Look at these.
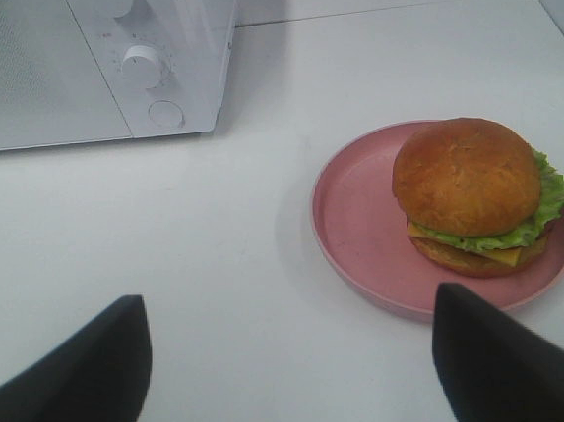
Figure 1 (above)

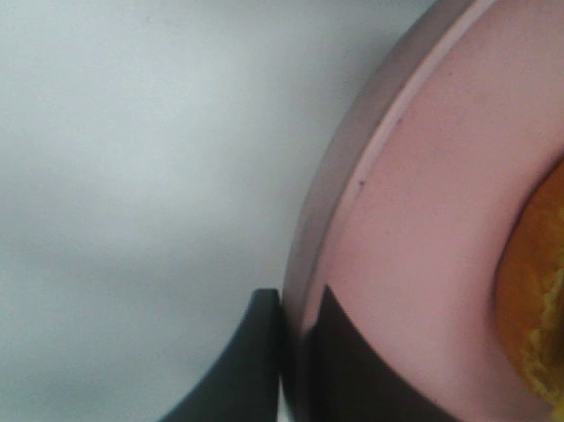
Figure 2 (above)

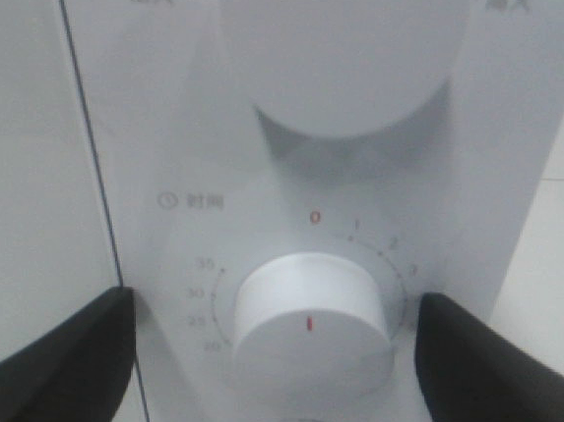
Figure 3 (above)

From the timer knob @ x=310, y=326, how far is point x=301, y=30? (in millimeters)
My estimate is 60 millimetres.
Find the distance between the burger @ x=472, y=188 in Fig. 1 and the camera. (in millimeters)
The burger @ x=472, y=188 in Fig. 1 sits about 332 millimetres away.
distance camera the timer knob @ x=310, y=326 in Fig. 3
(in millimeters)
The timer knob @ x=310, y=326 in Fig. 3 sits about 103 millimetres away.
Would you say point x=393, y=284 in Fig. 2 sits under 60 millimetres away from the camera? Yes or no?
No
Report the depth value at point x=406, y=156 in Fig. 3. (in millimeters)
I'd say 98 millimetres.
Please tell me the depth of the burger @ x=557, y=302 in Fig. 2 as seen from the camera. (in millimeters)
Approximately 130 millimetres.
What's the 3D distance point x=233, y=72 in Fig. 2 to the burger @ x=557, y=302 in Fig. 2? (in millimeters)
approx 140 millimetres
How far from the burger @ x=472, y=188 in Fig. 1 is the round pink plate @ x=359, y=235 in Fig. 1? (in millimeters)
118 millimetres
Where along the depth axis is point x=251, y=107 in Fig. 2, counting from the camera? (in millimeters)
Maybe 206 millimetres.
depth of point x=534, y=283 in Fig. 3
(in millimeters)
282 millimetres.
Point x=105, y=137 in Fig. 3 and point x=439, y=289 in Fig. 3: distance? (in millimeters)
~83 millimetres
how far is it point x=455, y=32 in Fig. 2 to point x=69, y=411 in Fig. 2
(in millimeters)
Close to 212 millimetres.
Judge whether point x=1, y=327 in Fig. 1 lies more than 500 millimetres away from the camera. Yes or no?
No
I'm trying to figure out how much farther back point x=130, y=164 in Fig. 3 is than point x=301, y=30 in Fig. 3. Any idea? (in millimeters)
by 29 millimetres
